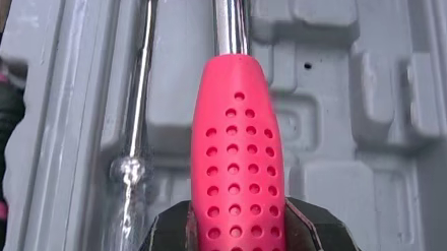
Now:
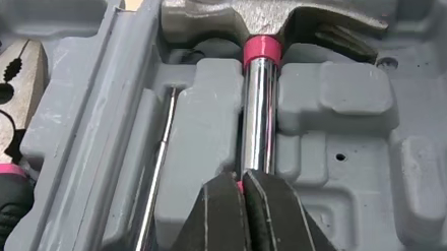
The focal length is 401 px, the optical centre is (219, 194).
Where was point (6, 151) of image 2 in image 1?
out of view
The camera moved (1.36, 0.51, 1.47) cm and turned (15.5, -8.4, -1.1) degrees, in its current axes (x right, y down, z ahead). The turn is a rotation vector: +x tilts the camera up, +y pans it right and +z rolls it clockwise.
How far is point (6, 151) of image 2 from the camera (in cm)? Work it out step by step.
In image 1: out of view, so can't triangulate
Depth by eye ~ 11.9 cm
